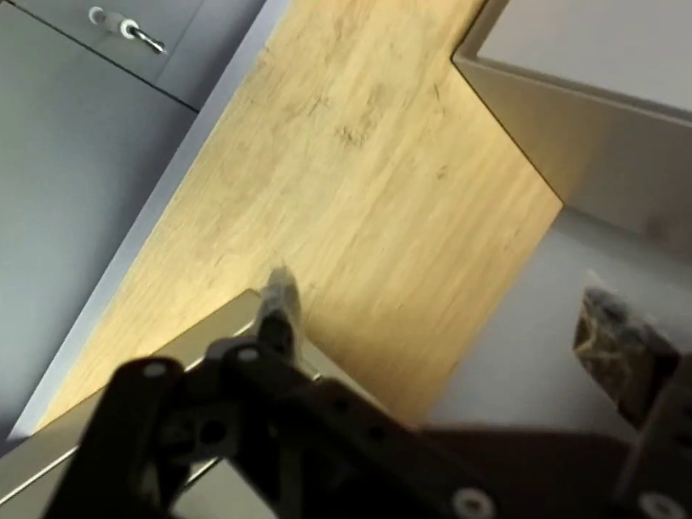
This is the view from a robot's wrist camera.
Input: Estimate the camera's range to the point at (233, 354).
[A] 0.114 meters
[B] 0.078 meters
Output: A
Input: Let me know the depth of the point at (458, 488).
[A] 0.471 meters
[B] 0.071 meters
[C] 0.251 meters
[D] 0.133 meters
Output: B
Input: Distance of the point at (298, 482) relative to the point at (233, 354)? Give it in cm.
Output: 3.0 centimeters
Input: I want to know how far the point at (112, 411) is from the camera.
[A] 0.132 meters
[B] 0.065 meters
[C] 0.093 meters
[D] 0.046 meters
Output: C
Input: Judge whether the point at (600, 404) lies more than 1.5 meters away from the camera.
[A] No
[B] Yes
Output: A
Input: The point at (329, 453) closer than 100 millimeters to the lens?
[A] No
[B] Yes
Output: B
